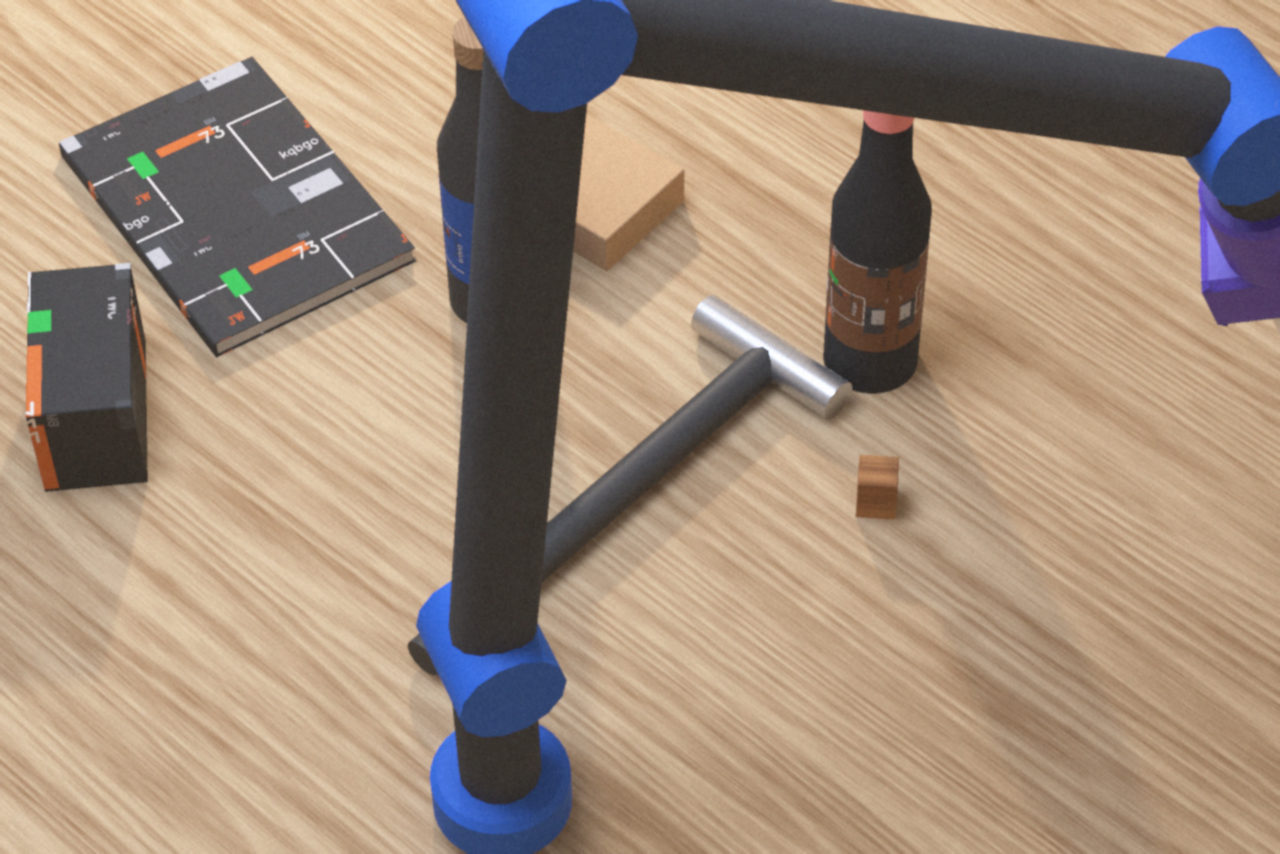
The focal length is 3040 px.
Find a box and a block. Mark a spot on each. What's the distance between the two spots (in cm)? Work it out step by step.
Box: at (86, 377), depth ≈ 182.1 cm
Block: at (877, 487), depth ≈ 181.6 cm
Gap in the image plane ≈ 47.8 cm
Depth gap = 182.1 − 181.6 = 0.5 cm
Straight-line distance = √(gap in the image plane² + depth gap²) = √(47.8² + 0.5²) = 47.8 cm
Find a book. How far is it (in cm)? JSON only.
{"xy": [236, 205], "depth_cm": 199.3}
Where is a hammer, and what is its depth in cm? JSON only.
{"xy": [688, 428], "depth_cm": 185.6}
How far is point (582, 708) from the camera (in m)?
1.754
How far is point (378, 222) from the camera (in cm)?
198.3
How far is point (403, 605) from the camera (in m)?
1.802
